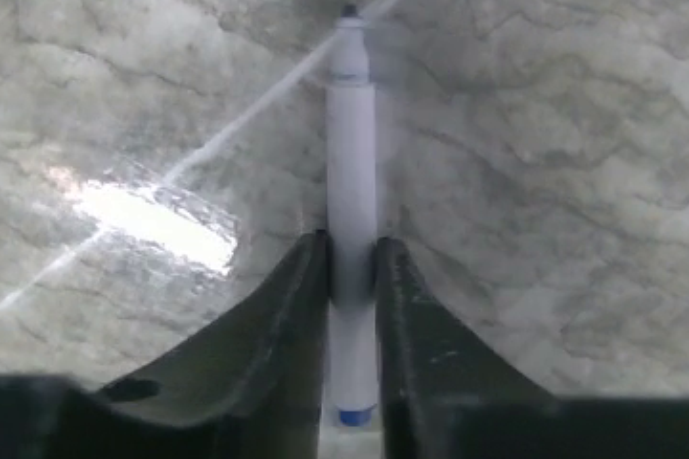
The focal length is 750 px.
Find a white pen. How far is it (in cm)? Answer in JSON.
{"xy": [351, 87], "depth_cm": 14.1}
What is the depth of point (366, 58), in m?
0.143
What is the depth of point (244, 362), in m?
0.084
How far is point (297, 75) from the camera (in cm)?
14.3
